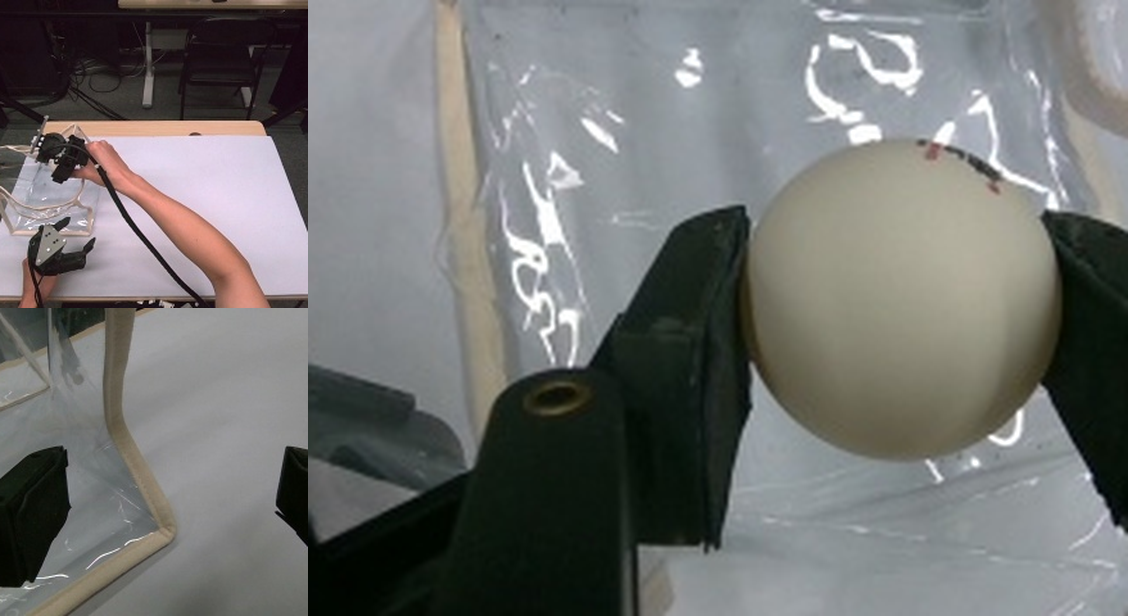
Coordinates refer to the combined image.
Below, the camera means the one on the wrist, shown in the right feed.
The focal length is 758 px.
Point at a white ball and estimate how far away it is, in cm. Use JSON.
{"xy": [899, 308], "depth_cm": 7.7}
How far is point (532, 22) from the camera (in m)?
0.281
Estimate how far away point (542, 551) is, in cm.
5.1
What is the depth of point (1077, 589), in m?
0.275
